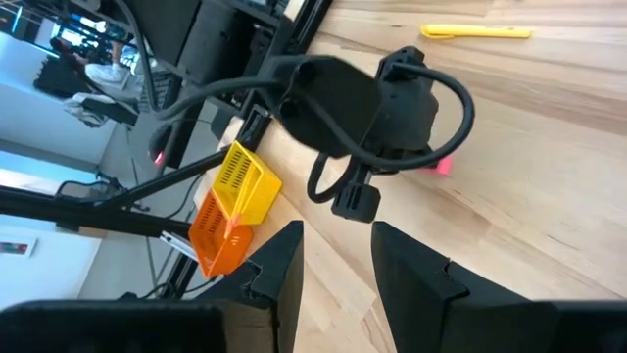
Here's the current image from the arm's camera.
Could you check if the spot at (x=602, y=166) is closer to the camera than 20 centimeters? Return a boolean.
False
